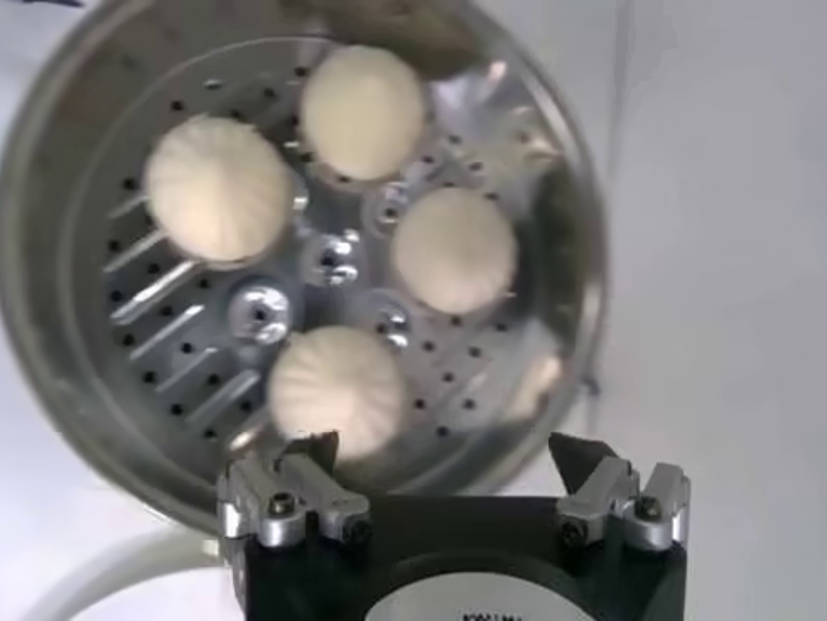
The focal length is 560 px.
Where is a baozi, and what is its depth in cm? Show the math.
Pixel: (453, 248)
Edges: (416, 201), (495, 300)
Size in pixels = √((495 - 416)² + (300 - 201)²) = 127 px
Physical size ≈ 7.6 cm
Depth = focal length · physical size / size in pixels = 560 · 7.6 / 127 = 33.5 cm
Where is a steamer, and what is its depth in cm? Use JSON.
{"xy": [41, 302], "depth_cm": 24.8}
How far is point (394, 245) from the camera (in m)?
0.348
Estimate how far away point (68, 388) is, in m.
0.244
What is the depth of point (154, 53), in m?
0.291
